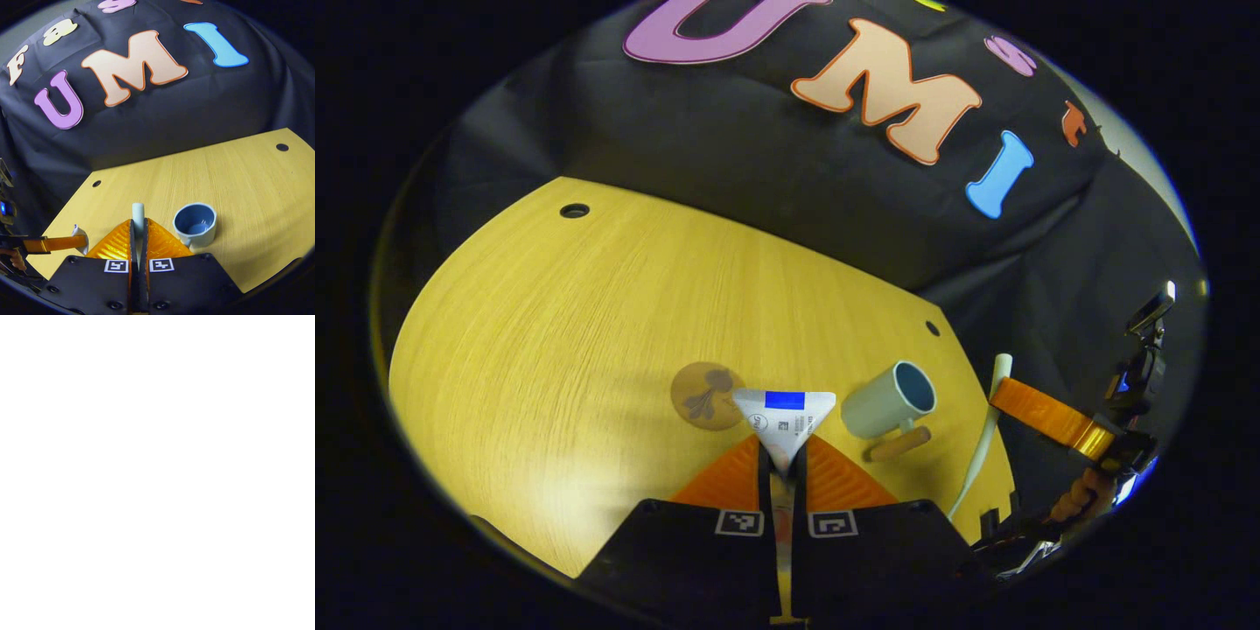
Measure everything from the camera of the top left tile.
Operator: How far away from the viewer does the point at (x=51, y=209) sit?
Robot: 72.4 cm
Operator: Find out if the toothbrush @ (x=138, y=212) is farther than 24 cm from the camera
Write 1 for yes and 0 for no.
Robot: 0
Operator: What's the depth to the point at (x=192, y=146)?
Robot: 60.6 cm
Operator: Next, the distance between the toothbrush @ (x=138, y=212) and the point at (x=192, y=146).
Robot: 51.9 cm
